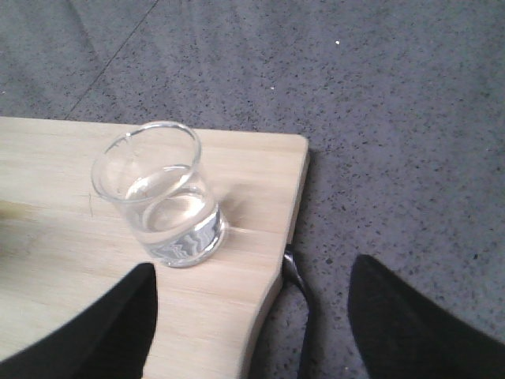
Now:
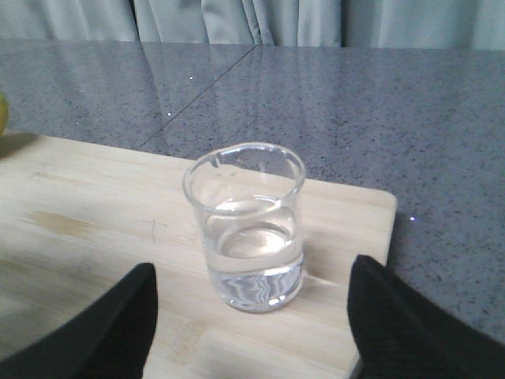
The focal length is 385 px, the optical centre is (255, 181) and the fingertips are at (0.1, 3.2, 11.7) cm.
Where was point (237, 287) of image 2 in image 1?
[168, 250]
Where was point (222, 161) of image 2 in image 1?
[128, 141]
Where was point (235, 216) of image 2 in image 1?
[150, 197]
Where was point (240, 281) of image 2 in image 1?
[167, 246]
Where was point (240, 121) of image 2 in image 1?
[168, 68]
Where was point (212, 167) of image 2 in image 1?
[118, 150]
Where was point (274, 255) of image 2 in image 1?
[196, 216]
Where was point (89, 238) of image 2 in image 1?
[32, 219]
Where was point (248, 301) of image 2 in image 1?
[179, 258]
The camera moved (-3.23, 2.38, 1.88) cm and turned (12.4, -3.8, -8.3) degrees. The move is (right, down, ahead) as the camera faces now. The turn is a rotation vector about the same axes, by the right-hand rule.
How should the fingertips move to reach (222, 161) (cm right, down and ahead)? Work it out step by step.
Same point in image 1: (128, 141)
Lens distortion: small
Without the rotation = (128, 141) rotated by (-12.4, 3.8, 8.3) degrees = (157, 209)
Disparity in x = 157 − 222 = -65 px
Pixels from centre = 157 − 255 = -98 px
Depth = (focal length × move right − pixels from centre × move ahead) / disparity = (385 × (-3.23) − (-98) × 1.88) / (-65) = (-1243.55 − (-184.24)) / (-65) = -1059.31 / (-65) = 16.3 cm
Right of the camera = (x − centre x) × depth / focal length = (222 − 255) × 16.3 / 385 = -1.4 cm
Down from the camera = (y − centre y) × depth / focal length = (161 − 181) × 16.3 / 385 = -0.8 cm
From the fingertips = (right, down, depth) − fingertips = (-1.4, -0.8, 16.3) − (0.1, 3.2, 11.7) = (-1.5, -4.0, 4.6) cm
Would closing now pinch that exact spot? no
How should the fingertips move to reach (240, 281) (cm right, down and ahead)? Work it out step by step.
Same point in image 1: (167, 246)
Lens distortion: small
Without the rotation = (167, 246) rotated by (-12.4, 3.8, 8.3) degrees = (174, 322)
Disparity in x = 174 − 240 = -66 px
Pixels from centre = 174 − 255 = -81 px
Depth = (focal length × move right − pixels from centre × move ahead) / disparity = (385 × (-3.23) − (-81) × 1.88) / (-66) = (-1243.55 − (-152.28)) / (-66) = -1091.27 / (-66) = 16.5 cm
Right of the camera = (x − centre x) × depth / focal length = (240 − 255) × 16.5 / 385 = -0.6 cm
Down from the camera = (y − centre y) × depth / focal length = (281 − 181) × 16.5 / 385 = 4.3 cm
From the fingertips = (right, down, depth) − fingertips = (-0.6, 4.3, 16.5) − (0.1, 3.2, 11.7) = (-0.7, 1.1, 4.8) cm
Would closing now pinch that exact spot? no
